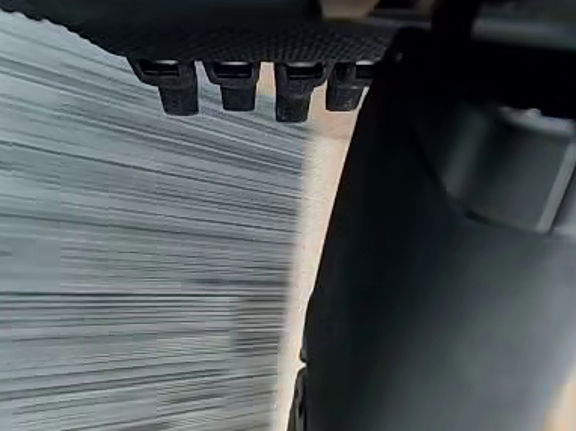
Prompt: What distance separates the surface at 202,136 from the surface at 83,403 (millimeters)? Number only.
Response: 407

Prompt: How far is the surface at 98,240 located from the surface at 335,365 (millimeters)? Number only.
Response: 603

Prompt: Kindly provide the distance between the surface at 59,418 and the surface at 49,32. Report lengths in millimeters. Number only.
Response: 492

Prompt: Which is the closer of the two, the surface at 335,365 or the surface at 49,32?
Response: surface at 335,365

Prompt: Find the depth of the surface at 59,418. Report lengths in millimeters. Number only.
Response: 585

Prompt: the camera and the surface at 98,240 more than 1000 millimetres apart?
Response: no

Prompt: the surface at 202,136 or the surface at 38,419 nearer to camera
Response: surface at 38,419

